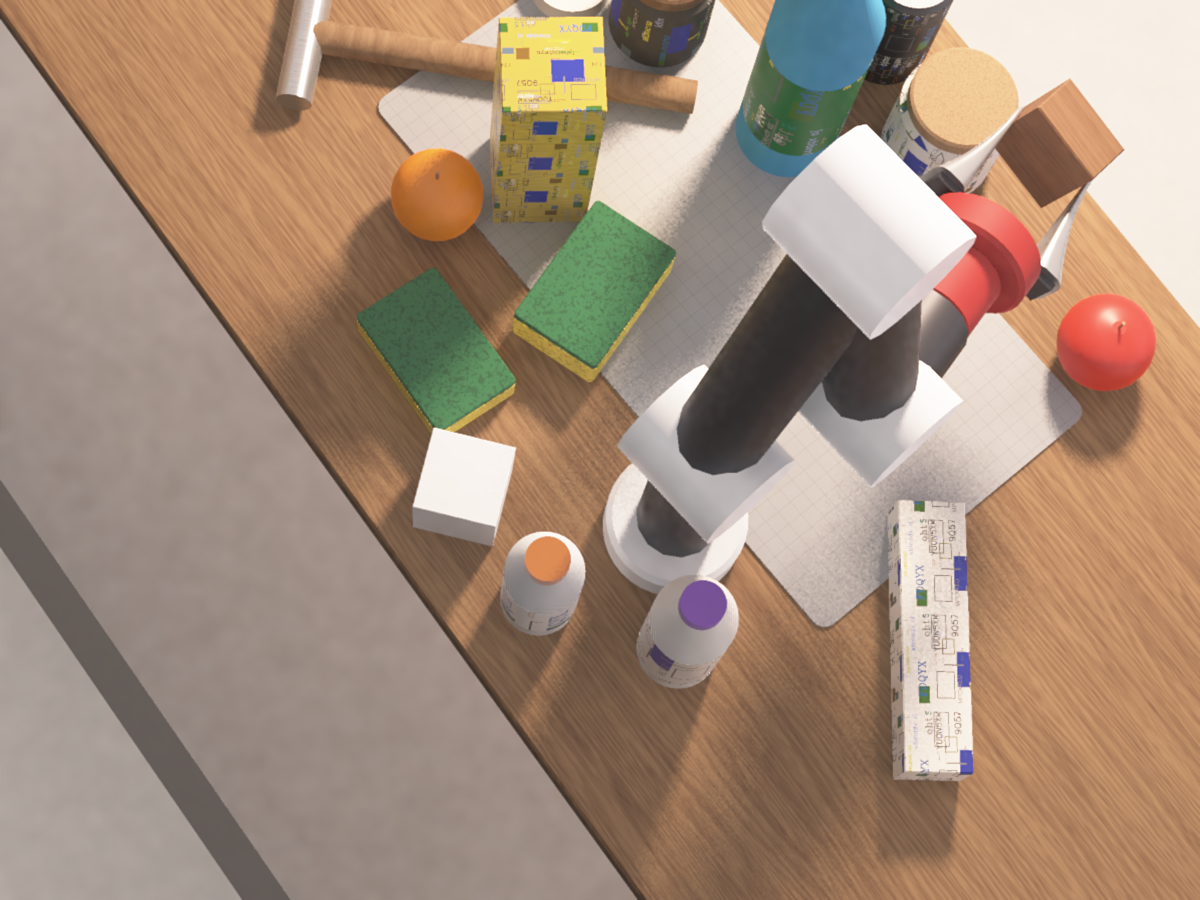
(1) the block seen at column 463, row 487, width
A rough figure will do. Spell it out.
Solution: Six centimetres
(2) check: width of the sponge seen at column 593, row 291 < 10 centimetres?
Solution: Yes
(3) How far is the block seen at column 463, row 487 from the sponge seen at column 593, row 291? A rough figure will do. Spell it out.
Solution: Eighteen centimetres
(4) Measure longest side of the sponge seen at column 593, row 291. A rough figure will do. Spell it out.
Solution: Eleven centimetres
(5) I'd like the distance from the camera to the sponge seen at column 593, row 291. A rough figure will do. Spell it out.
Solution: One hundred fifty-nine centimetres
